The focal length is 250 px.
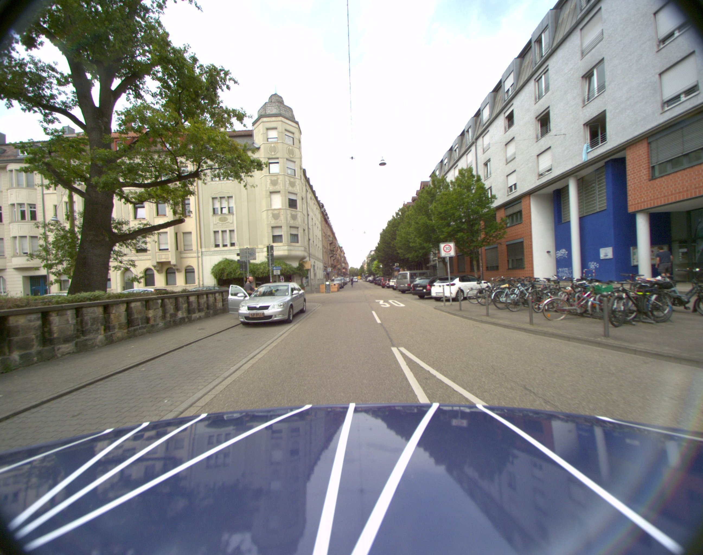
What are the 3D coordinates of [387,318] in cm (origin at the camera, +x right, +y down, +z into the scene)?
(133, 149, 959)

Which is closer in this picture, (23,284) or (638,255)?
(638,255)

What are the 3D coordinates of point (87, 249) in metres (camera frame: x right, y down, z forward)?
(-10.79, -1.26, 10.04)

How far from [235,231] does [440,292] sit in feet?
73.7

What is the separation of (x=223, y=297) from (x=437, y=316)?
961cm

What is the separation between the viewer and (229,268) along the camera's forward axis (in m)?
25.4

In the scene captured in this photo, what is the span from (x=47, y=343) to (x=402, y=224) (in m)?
37.5

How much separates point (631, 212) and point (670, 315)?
32.1 feet

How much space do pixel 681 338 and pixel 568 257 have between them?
48.5ft

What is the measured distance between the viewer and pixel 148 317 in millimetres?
7349

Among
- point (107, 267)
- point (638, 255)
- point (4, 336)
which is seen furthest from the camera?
point (638, 255)

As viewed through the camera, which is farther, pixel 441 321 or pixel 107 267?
pixel 107 267

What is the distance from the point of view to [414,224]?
92.0ft

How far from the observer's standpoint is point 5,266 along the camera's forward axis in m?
26.6

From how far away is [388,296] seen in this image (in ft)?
67.2

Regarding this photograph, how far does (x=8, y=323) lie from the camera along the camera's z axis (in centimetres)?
437

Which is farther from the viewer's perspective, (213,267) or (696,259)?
(213,267)

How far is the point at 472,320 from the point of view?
8.37 m

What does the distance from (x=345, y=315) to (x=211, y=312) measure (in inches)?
226

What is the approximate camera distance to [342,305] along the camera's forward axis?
50.2ft

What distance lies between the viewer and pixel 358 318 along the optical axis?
991 cm

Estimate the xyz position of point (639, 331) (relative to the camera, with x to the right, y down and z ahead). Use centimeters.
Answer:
(657, 117, 566)

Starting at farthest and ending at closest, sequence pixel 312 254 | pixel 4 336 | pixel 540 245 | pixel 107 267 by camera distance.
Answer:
pixel 312 254 > pixel 540 245 > pixel 107 267 > pixel 4 336
